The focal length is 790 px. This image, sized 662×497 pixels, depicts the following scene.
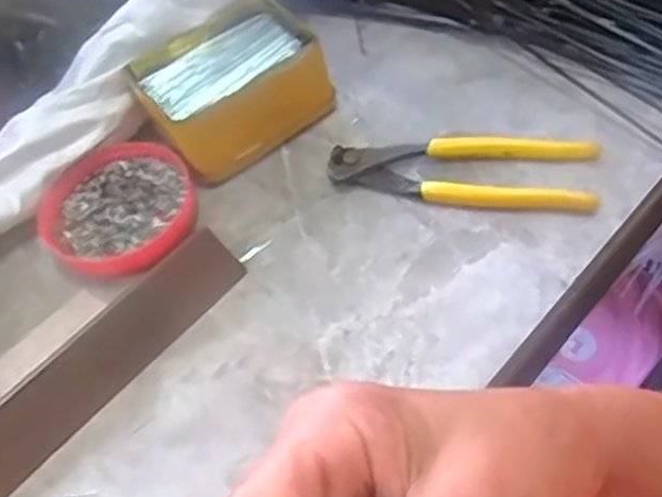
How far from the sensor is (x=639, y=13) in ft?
1.684

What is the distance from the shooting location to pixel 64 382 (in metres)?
0.447

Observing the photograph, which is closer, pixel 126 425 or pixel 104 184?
pixel 126 425

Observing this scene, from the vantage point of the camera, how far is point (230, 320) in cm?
46.3

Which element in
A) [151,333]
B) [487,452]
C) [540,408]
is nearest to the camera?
[487,452]

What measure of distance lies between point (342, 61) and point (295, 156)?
0.094m

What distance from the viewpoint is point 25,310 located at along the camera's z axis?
498mm

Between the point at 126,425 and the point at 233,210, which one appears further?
the point at 233,210

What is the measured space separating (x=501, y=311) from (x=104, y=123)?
282 millimetres

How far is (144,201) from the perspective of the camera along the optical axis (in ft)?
1.689

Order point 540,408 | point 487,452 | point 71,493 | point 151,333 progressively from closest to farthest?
point 487,452, point 540,408, point 71,493, point 151,333

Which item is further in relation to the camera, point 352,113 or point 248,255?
point 352,113

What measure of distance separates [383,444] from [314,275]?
26.8 centimetres

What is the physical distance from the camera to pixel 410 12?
0.582m

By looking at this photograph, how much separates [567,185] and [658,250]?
57.3cm

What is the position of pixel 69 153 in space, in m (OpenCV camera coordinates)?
(-0.161, -0.059, 0.517)

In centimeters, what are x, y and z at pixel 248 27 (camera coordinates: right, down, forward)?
(-5.6, -15.3, 55.4)

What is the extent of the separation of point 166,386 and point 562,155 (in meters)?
0.270

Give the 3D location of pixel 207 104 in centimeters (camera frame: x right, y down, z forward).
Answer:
(-7.6, -9.0, 50.8)

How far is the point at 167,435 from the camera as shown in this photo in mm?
428

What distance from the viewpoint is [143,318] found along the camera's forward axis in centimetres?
46.6

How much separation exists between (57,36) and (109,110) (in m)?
0.064

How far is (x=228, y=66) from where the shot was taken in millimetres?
538
